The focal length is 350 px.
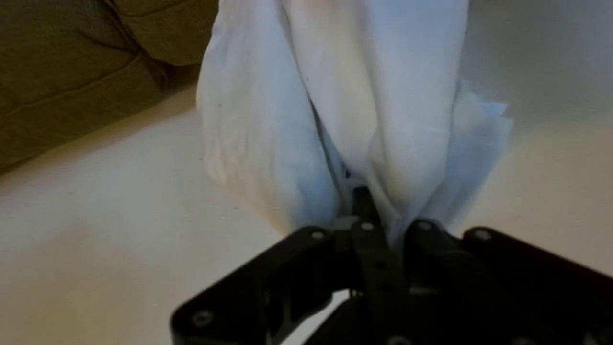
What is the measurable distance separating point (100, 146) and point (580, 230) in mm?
727

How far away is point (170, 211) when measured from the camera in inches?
22.79

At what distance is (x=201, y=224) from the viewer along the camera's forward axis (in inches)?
21.64

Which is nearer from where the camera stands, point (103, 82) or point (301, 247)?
point (301, 247)

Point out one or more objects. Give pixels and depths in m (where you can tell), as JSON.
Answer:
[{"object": "bunched towel", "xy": [335, 105]}, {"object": "backrest", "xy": [62, 67], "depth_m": 0.433}]

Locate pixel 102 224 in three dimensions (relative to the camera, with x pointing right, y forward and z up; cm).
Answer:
(-35.0, 59.9, -8.6)

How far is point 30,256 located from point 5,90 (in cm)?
31.0

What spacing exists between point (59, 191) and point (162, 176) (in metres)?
0.19

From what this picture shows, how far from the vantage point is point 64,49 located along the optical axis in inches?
16.50

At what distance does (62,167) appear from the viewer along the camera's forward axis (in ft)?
2.07

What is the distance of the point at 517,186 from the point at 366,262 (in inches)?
15.55

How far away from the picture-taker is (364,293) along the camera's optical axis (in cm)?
8.6

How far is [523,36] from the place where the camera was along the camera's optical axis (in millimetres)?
444

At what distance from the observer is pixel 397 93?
0.14m

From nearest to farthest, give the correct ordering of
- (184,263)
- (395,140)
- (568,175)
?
1. (395,140)
2. (568,175)
3. (184,263)

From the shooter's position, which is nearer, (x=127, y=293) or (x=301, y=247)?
(x=301, y=247)

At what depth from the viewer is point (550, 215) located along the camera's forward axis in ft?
1.31

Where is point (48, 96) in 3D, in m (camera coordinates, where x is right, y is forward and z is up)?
(-0.340, 0.460, 0.101)
